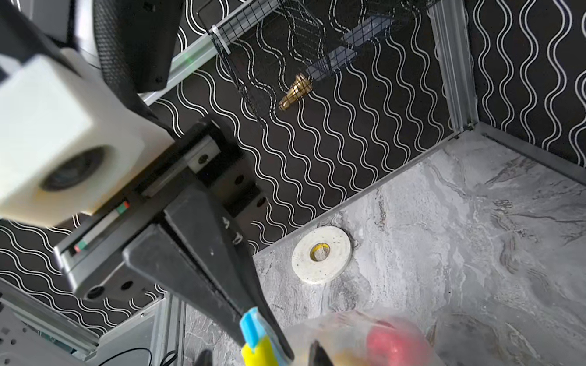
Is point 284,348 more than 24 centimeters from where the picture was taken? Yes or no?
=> No.
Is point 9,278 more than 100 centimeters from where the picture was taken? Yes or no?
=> No.
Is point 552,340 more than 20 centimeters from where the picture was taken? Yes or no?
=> Yes.
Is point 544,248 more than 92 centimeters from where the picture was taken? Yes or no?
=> No.
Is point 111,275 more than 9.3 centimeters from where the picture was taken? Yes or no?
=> Yes.
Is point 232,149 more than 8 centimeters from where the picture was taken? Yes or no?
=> Yes.
